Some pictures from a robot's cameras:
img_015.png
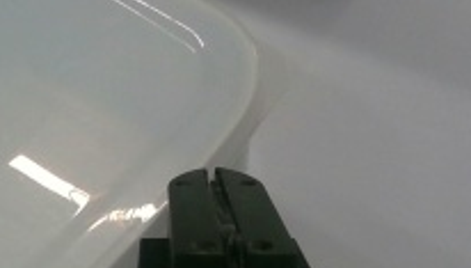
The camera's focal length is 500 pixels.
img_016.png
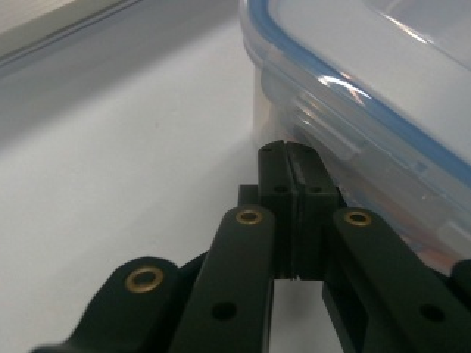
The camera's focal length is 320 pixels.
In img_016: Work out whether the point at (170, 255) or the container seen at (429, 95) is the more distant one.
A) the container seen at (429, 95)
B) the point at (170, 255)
A)
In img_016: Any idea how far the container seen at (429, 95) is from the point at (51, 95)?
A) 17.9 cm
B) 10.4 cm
A)
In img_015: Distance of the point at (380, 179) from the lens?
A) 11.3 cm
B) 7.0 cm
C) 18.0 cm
C)
